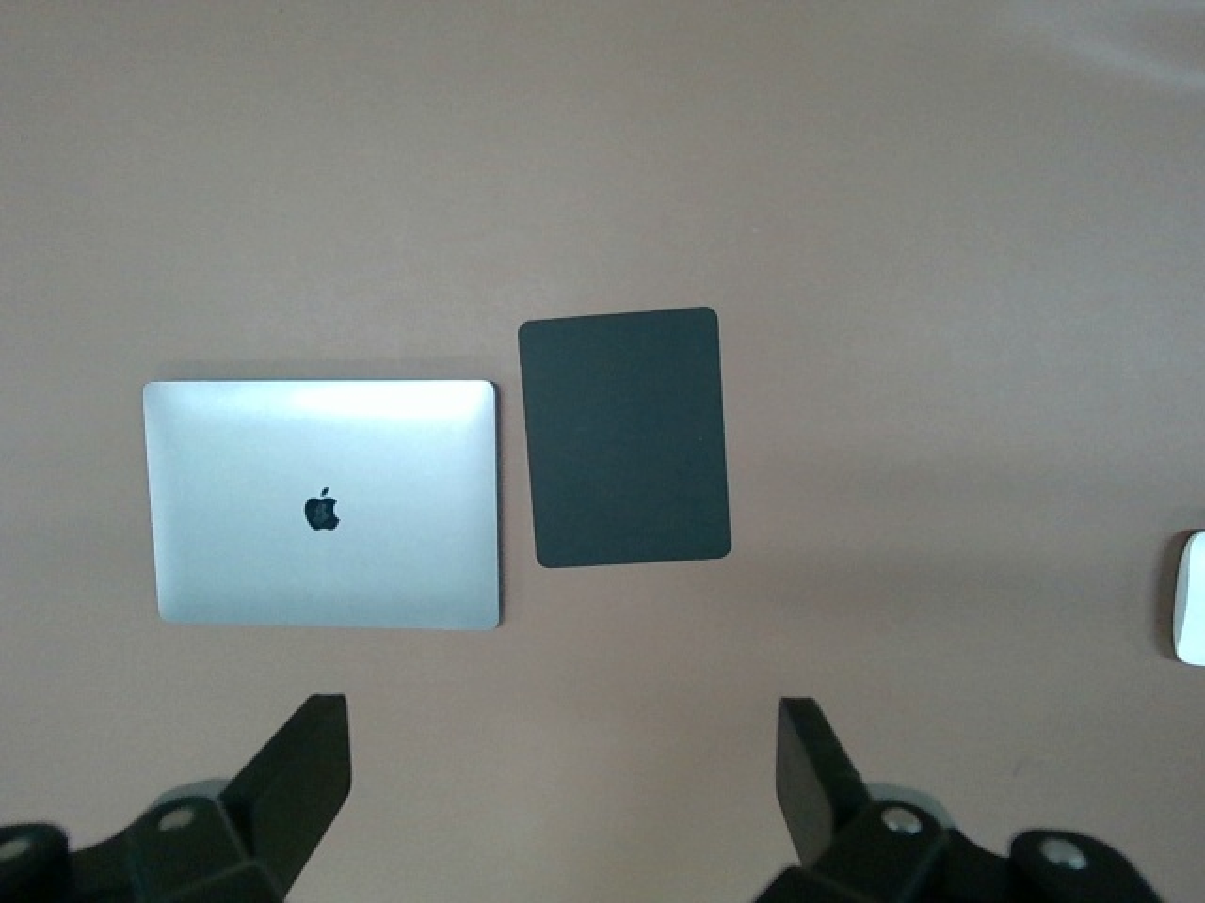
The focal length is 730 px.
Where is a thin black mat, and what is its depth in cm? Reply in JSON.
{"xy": [626, 437], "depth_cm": 60.8}
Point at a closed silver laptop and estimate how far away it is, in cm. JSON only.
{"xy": [319, 505], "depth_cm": 61.9}
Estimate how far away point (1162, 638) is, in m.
0.604
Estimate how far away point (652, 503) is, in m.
0.613
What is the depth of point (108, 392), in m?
0.628
